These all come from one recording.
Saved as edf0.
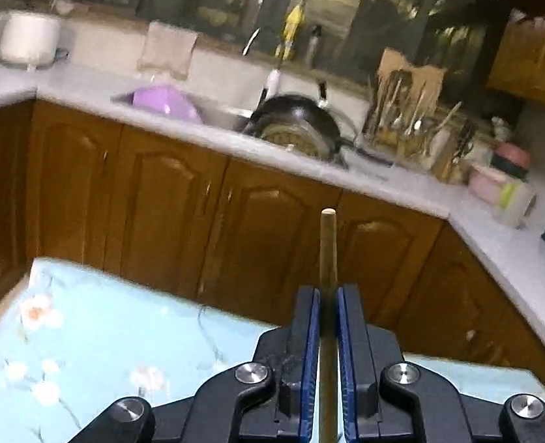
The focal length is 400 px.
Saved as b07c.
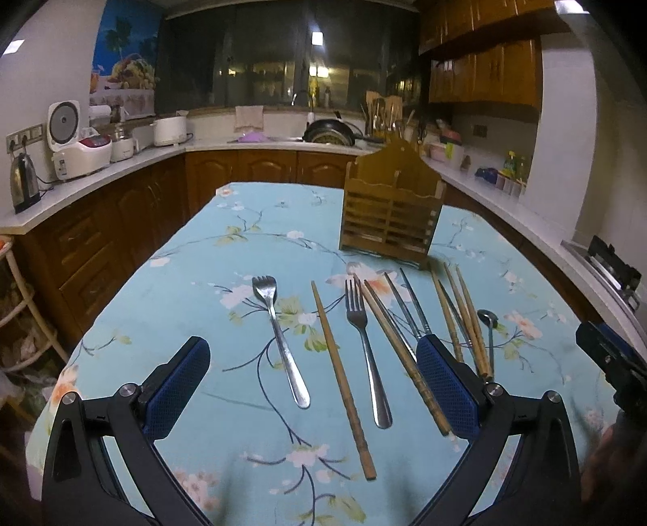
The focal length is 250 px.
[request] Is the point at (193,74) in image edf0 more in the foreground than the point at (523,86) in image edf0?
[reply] Nope.
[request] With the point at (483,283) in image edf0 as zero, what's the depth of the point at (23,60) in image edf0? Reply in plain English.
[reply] Just about 0.34 m.
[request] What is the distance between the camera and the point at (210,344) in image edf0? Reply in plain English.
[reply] About 0.48 m.
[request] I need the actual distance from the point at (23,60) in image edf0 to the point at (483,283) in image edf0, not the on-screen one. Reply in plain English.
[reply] Roughly 1.74 m.
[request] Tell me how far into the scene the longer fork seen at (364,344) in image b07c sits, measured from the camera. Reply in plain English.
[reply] About 0.24 m.
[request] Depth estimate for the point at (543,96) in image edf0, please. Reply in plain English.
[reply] 1.17 m.
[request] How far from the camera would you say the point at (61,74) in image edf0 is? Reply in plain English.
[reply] 1.35 m from the camera.
